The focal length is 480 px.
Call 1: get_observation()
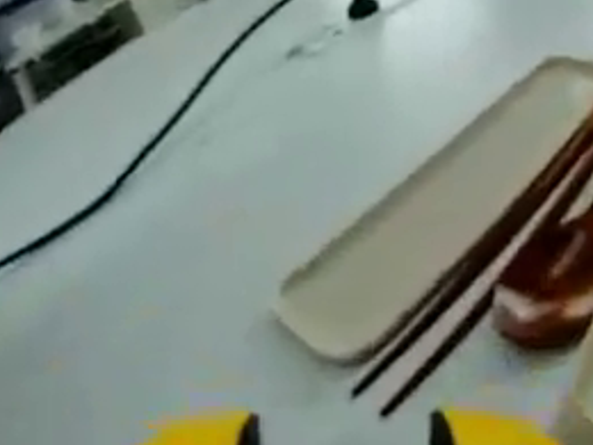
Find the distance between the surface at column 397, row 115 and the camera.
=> 29.3 centimeters
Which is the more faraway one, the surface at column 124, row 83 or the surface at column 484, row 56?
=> the surface at column 124, row 83
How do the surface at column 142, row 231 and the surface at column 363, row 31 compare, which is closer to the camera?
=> the surface at column 142, row 231
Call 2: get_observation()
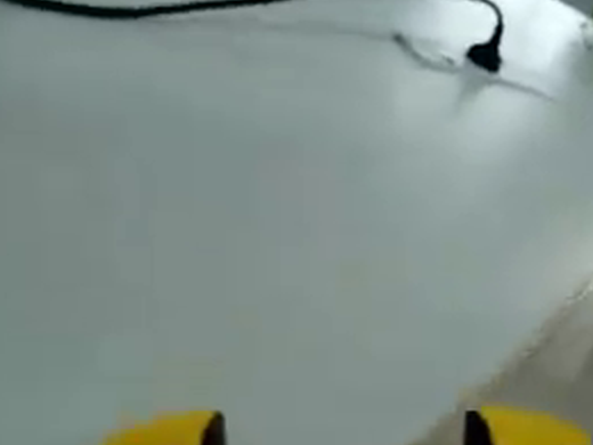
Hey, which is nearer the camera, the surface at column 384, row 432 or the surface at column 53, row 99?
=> the surface at column 384, row 432
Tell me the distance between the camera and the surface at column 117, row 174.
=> 18.1 centimeters
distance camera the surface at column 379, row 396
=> 15.3 centimeters
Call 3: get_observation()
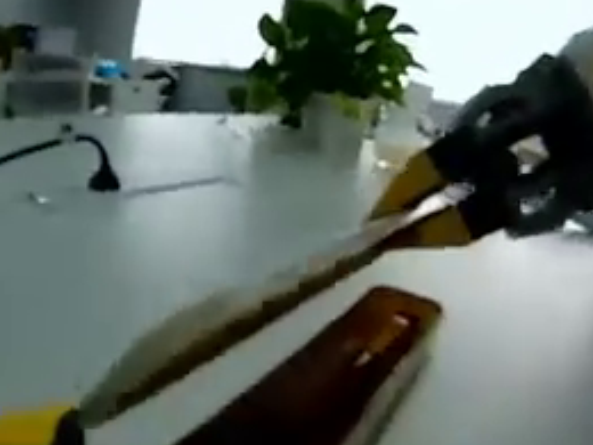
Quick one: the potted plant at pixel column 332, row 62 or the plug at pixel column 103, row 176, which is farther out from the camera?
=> the potted plant
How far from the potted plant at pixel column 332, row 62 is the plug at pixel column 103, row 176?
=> 66.4 centimeters
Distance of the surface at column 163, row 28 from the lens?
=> 371.6 centimeters
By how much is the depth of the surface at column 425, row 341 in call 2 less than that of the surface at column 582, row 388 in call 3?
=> 7.5 centimeters
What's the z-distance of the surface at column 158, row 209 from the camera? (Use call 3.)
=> 48.8 centimeters
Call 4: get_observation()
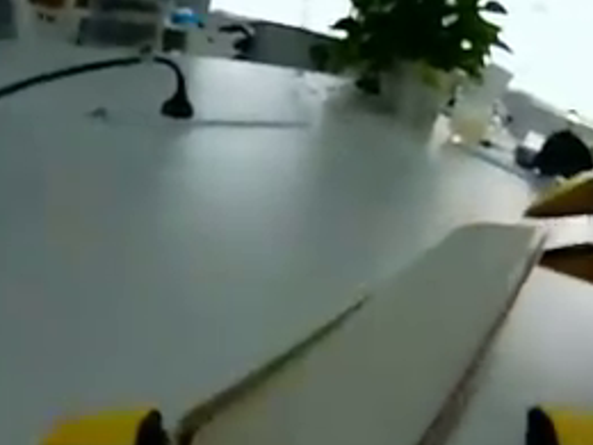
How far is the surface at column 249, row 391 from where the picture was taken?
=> 12.7 centimeters
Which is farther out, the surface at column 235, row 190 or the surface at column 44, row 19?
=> the surface at column 44, row 19
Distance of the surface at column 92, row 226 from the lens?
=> 24.3 centimeters
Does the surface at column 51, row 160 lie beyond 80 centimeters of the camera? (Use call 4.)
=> nope
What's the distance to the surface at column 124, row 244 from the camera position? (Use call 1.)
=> 29.8 centimeters
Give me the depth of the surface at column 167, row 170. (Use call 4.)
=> 35.2 centimeters
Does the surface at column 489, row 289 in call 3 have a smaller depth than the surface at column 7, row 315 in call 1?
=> nope
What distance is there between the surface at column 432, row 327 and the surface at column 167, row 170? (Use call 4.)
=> 25.0 centimeters
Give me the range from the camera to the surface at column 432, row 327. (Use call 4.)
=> 16.5 centimeters
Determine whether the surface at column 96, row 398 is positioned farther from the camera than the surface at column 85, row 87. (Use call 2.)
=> nope
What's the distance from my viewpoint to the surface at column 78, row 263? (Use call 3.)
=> 33.1 centimeters
